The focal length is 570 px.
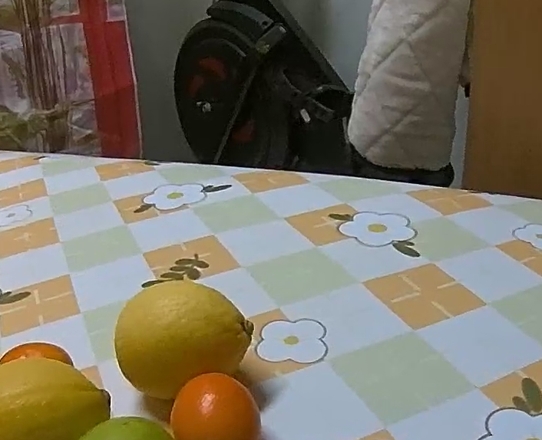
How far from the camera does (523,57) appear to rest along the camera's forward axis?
53.5cm

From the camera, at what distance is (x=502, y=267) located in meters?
0.360

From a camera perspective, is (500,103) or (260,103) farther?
(260,103)

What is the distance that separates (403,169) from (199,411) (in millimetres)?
705

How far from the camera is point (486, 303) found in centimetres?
32.6

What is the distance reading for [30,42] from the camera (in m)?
1.094

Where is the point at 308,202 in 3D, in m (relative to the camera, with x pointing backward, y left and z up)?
(-0.468, -0.030, 0.014)

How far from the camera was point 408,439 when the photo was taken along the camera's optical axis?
0.237 meters

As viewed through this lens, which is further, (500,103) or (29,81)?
(29,81)

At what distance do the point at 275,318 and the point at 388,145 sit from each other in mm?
566

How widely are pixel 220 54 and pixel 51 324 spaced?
115.2 centimetres

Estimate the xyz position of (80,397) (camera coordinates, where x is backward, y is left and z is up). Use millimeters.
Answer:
(-219, 80, -71)

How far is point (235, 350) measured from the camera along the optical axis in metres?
0.254

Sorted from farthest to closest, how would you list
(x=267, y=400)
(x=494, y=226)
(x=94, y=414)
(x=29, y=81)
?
1. (x=29, y=81)
2. (x=494, y=226)
3. (x=267, y=400)
4. (x=94, y=414)

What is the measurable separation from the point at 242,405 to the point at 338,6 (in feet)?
4.603

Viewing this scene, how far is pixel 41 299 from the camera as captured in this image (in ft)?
1.198

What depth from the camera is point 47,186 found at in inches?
21.58

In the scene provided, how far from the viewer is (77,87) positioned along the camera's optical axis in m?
1.198

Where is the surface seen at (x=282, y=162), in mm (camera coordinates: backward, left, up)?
(-1378, -26, 140)

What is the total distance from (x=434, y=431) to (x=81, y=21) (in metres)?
1.166

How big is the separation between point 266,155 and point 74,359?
1.124 meters

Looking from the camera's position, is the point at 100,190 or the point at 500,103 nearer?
the point at 100,190

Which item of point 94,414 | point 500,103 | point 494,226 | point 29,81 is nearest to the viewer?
point 94,414
